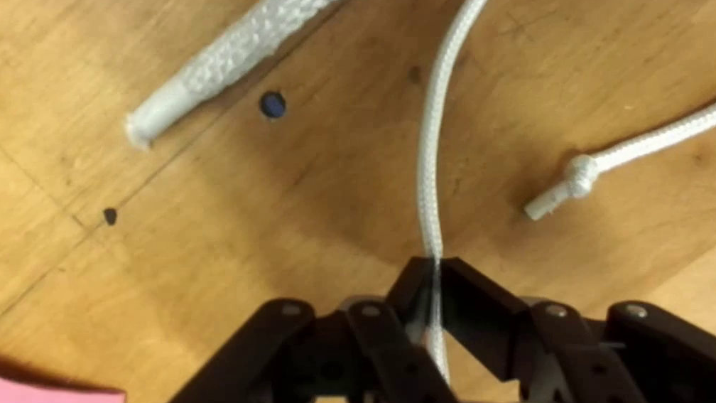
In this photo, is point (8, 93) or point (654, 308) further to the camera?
point (8, 93)

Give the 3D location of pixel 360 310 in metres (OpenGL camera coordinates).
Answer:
(0.001, -0.026, -0.125)

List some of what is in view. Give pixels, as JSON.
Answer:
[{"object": "cord", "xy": [428, 178]}, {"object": "rope", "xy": [268, 25]}]

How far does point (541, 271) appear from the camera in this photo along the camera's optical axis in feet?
0.648

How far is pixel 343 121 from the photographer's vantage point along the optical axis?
0.592 ft

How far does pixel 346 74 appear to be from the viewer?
0.177m

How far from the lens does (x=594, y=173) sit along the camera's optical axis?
0.178 m

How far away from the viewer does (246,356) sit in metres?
0.106

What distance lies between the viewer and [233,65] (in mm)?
166

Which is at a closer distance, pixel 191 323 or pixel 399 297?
pixel 399 297

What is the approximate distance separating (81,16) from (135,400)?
144 mm

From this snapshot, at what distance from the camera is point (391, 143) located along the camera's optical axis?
183 mm

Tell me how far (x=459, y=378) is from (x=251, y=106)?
13.2cm

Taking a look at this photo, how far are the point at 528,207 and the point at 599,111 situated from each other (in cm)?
4.0

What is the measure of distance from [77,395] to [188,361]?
4.4 cm

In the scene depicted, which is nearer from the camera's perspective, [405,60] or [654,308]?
[654,308]

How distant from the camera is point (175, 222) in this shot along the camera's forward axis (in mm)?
186

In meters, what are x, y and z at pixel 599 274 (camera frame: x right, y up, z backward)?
(0.091, -0.028, -0.199)
